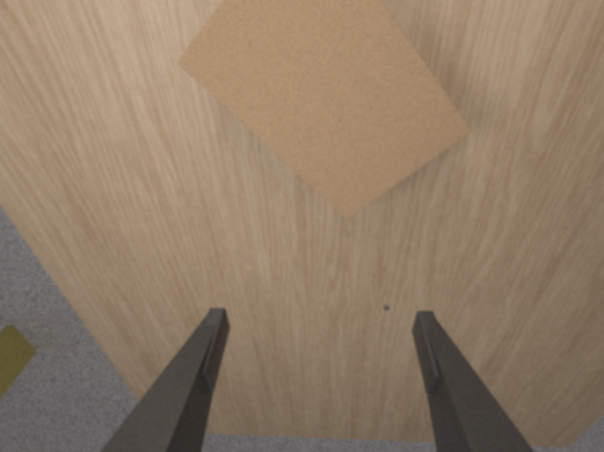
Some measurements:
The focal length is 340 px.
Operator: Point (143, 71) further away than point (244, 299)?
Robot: no
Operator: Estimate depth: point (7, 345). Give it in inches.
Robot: 70.5
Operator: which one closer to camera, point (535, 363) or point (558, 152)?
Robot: point (558, 152)
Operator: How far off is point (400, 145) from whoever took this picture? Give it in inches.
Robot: 12.8
